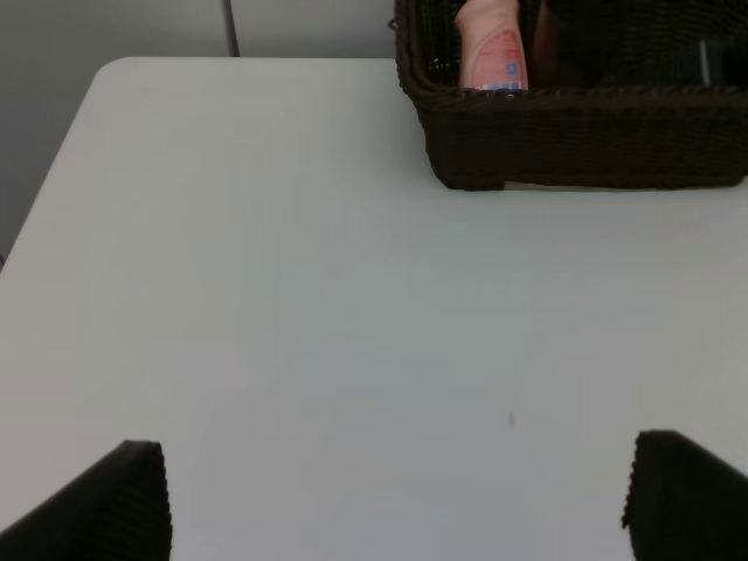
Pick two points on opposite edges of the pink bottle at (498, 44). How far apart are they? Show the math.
Physical size ≈ 4.6 cm
Edge pixels: (463, 46), (521, 43)
Size in pixels = √((521 − 463)² + (46 − 43)²) = 58 px
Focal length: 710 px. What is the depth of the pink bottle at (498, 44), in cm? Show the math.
Depth = focal length × physical size ÷ size in pixels = 710 × 4.6 ÷ 58 = 56.3 cm
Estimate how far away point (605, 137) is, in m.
0.491
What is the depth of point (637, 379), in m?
0.431
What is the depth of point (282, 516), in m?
0.377
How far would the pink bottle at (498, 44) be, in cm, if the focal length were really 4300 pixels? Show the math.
Depth = focal length × physical size ÷ size in pixels = 4300 × 4.6 ÷ 58 = 341.0 cm
